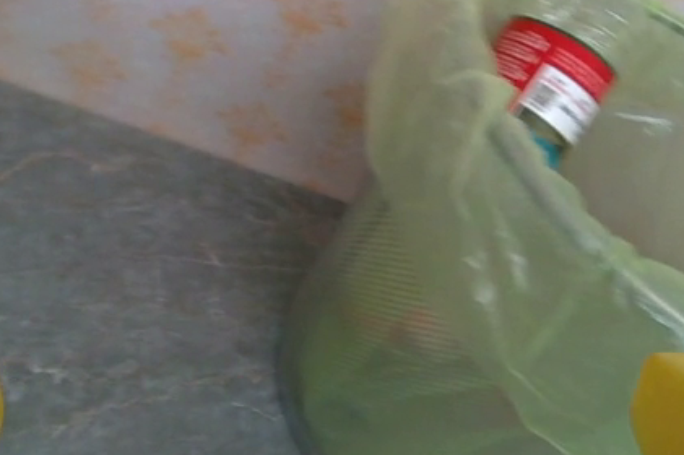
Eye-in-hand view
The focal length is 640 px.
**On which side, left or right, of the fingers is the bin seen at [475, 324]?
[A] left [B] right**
[B] right

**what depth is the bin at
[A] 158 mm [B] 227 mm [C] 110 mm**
[B] 227 mm

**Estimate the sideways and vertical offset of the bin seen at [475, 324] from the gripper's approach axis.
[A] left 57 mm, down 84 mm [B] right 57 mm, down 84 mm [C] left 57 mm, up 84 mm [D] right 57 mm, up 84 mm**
[B] right 57 mm, down 84 mm

